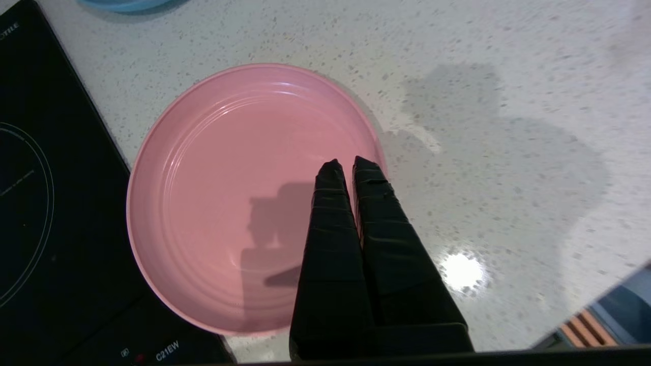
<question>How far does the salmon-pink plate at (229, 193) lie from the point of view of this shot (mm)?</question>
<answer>270 mm</answer>
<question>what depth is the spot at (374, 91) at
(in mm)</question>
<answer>265 mm</answer>
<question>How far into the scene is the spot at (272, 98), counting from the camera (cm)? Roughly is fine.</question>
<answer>27 cm</answer>
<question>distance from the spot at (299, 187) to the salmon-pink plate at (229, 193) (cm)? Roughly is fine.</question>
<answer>6 cm</answer>
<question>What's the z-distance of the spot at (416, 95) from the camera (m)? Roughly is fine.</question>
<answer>0.26 m</answer>
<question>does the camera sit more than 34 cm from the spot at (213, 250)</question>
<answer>no</answer>
